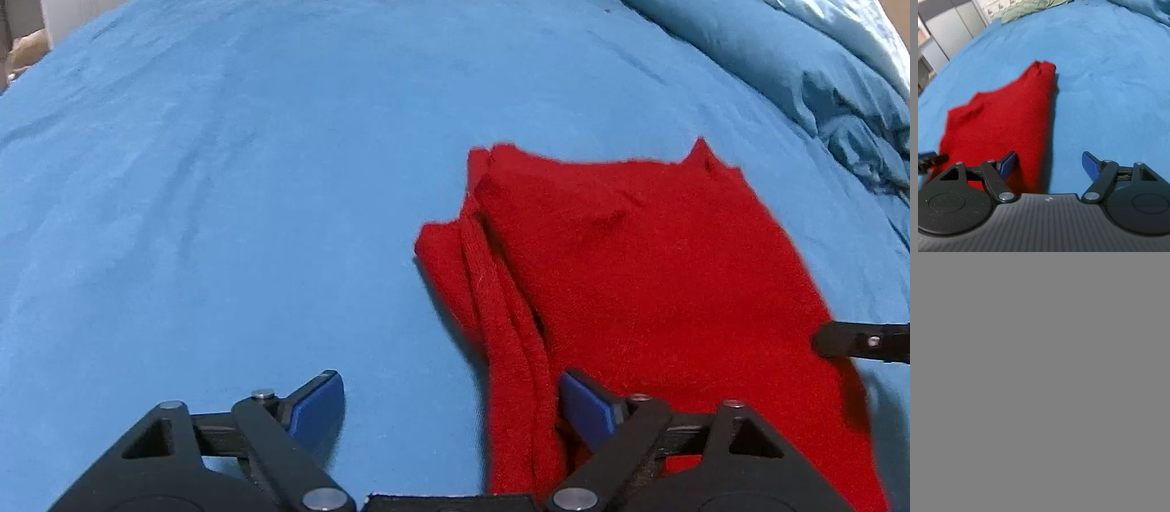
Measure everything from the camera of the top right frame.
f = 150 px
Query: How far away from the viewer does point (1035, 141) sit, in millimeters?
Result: Looks like 165 mm.
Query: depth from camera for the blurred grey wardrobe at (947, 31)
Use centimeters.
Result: It's 92.0 cm away.
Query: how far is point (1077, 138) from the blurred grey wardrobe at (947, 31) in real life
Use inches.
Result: They're about 59.8 in apart.
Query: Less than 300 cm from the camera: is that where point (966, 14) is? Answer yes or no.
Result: yes
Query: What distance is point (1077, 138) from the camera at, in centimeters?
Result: It's 17.5 cm away.
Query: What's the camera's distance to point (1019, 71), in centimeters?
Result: The camera is 34.2 cm from point (1019, 71).
